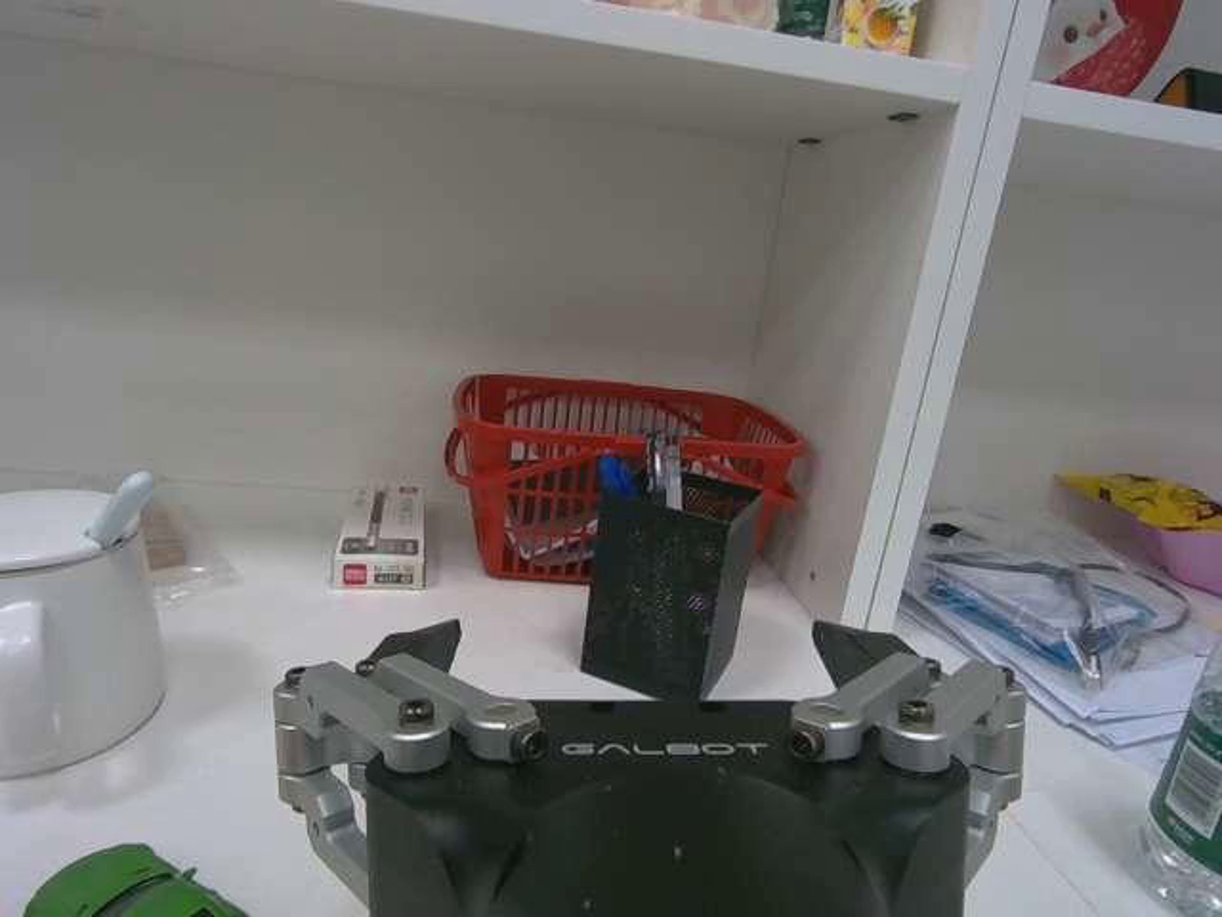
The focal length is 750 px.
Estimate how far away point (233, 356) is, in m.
0.602
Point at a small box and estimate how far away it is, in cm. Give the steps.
Position in the image: (379, 553)
Opposite edges: (340, 535), (422, 535)
Span in pixels = 422 − 340 = 82 px
True span ≈ 5.5 cm
Distance from the camera = focal length × true span / span in pixels = 750 × 5.5 / 82 = 50.3 cm
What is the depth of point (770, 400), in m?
0.622
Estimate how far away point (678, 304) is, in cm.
64.2
